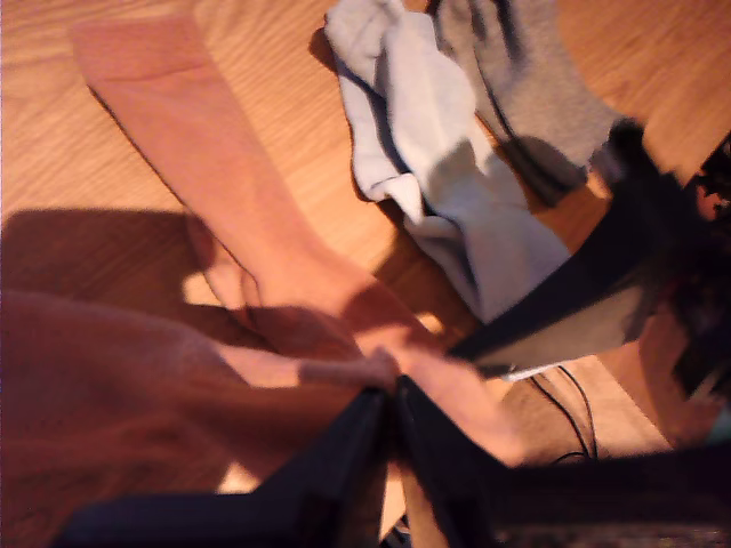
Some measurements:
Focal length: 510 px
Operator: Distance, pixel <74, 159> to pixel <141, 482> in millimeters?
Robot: 151 mm
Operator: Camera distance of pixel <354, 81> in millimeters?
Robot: 310 mm
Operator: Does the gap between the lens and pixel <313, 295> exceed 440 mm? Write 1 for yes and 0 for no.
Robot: 0
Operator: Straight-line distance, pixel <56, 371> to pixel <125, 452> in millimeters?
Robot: 44 mm
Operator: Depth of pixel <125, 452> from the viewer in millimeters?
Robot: 218 mm
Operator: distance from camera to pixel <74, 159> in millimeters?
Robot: 245 mm
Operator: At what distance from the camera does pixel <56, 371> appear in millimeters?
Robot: 205 mm
